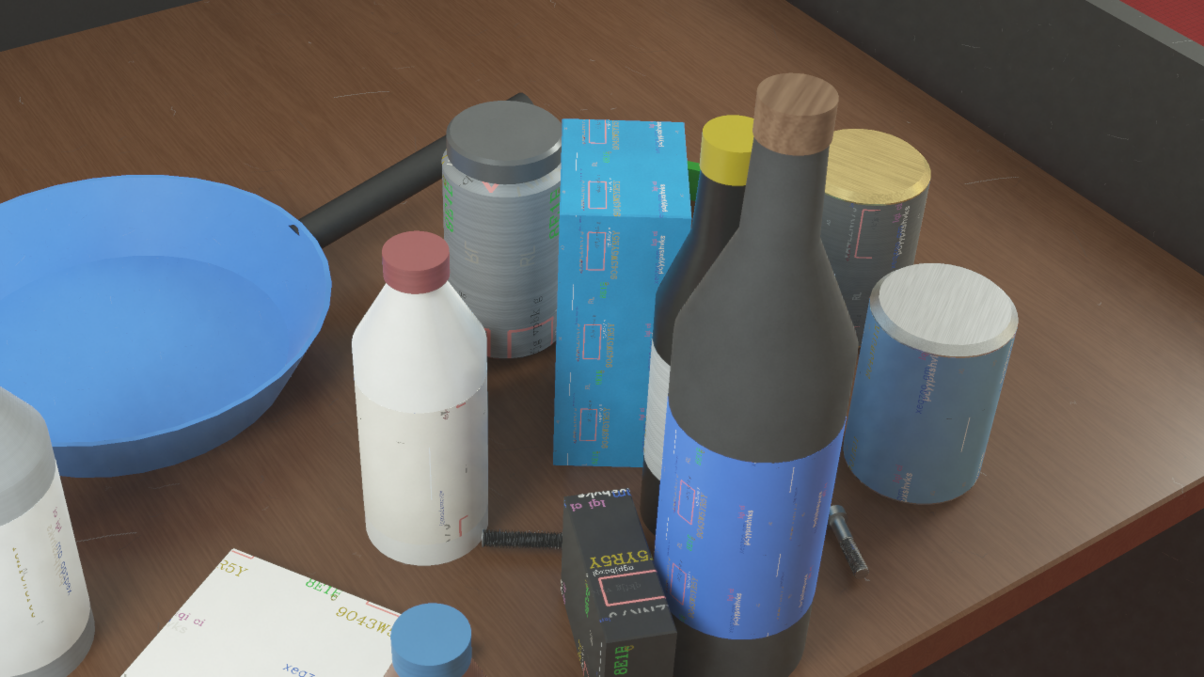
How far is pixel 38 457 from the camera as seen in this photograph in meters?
0.686

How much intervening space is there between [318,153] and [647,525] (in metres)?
0.400

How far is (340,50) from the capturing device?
3.947ft

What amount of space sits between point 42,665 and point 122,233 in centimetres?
33.2

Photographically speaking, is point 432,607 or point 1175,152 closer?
point 432,607

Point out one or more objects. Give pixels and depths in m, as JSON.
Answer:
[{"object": "jar", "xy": [505, 221], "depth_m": 0.870}, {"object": "bottle", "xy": [421, 408], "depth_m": 0.748}]

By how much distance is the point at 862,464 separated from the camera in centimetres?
86.1

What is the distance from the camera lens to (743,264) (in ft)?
2.077

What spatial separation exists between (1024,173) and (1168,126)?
97 mm

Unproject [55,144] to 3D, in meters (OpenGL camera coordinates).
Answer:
(-0.366, 0.130, -1.093)

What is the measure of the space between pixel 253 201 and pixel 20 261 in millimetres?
141

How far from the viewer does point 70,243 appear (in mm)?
983

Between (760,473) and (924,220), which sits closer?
(760,473)

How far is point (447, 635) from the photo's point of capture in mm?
608

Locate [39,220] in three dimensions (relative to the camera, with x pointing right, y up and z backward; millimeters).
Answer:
(-335, 70, -973)

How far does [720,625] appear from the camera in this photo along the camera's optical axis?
28.76 inches

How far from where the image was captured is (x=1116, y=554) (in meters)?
0.873

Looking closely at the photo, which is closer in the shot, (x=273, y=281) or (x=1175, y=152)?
(x=273, y=281)
